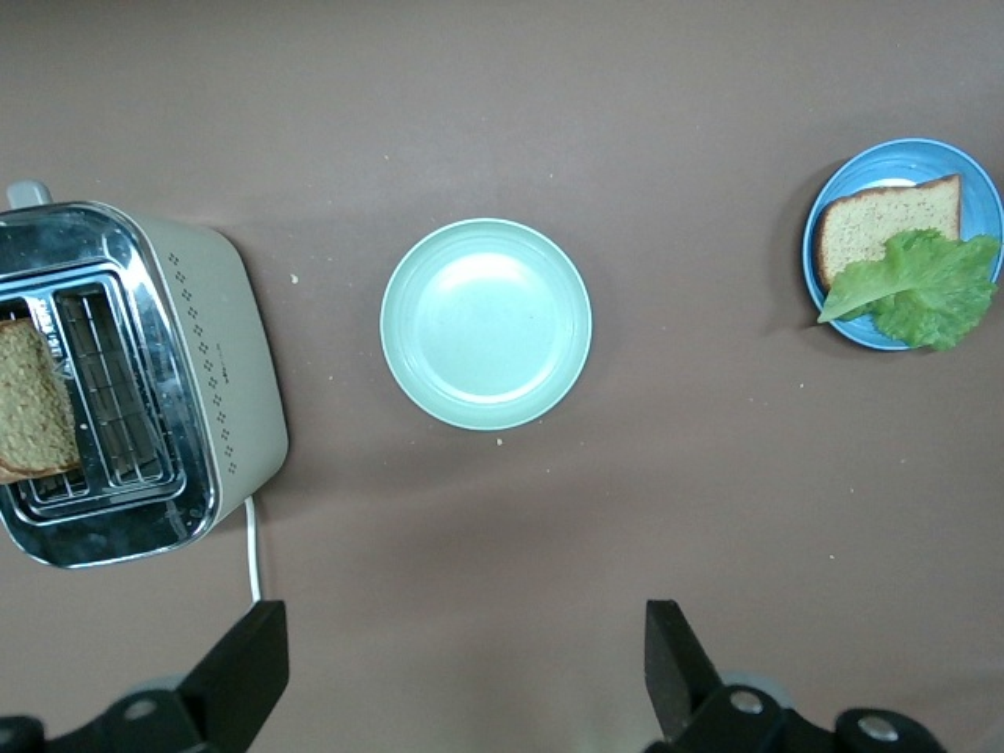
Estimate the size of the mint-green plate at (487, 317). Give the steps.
Actual size ~ 19.9 cm
Edge pixels: (486, 218), (486, 429)
Size in the image = 429 - 218 = 211 px
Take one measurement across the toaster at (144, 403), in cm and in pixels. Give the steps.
Actual size ~ 23.9 cm
Edge pixels: (144, 217), (144, 556)
Size in the image = 556 - 217 = 339 px
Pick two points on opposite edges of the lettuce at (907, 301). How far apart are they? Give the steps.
Actual size ~ 10.6 cm
Edge pixels: (904, 341), (913, 230)
Size in the image = sqrt((913 - 904)**2 + (341 - 230)**2) = 111 px
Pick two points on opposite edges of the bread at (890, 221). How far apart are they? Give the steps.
Actual size ~ 14.6 cm
Edge pixels: (816, 250), (961, 194)
Size in the image = sqrt((961 - 816)**2 + (250 - 194)**2) = 155 px
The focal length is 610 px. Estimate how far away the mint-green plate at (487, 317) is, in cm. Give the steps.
Depth = focal length * actual size / size in the image = 610 * 19.9 / 211 = 57.5 cm
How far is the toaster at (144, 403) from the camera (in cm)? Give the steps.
Depth = focal length * actual size / size in the image = 610 * 23.9 / 339 = 43.0 cm
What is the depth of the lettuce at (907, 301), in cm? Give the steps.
Depth = focal length * actual size / size in the image = 610 * 10.6 / 111 = 58.3 cm
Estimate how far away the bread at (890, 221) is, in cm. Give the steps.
Depth = focal length * actual size / size in the image = 610 * 14.6 / 155 = 57.5 cm
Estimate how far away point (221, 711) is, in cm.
11.7
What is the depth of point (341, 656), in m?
0.64
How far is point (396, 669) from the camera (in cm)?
64.6
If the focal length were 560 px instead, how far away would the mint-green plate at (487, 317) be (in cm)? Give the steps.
Depth = focal length * actual size / size in the image = 560 * 19.9 / 211 = 52.8 cm
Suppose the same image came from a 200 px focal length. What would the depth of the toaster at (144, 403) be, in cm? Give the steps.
Depth = focal length * actual size / size in the image = 200 * 23.9 / 339 = 14.1 cm
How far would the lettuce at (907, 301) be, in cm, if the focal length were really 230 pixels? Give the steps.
Depth = focal length * actual size / size in the image = 230 * 10.6 / 111 = 22.0 cm
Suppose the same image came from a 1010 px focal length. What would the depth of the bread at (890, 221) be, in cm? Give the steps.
Depth = focal length * actual size / size in the image = 1010 * 14.6 / 155 = 95.1 cm
